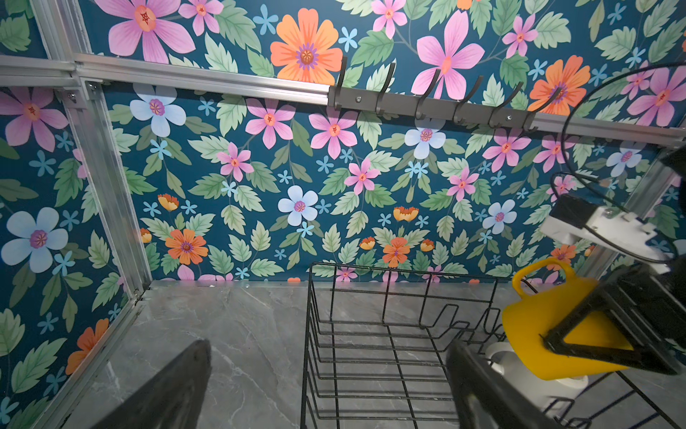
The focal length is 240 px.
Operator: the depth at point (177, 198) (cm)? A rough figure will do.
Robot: The depth is 49 cm.
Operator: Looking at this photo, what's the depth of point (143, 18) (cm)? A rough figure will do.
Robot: Looks like 36 cm.
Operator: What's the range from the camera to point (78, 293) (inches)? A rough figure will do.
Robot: Roughly 16 in.
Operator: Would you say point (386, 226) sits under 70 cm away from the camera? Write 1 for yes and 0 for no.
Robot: 1
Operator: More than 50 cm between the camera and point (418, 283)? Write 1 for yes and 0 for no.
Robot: 1
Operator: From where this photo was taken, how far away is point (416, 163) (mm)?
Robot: Somewhere near 517 mm.
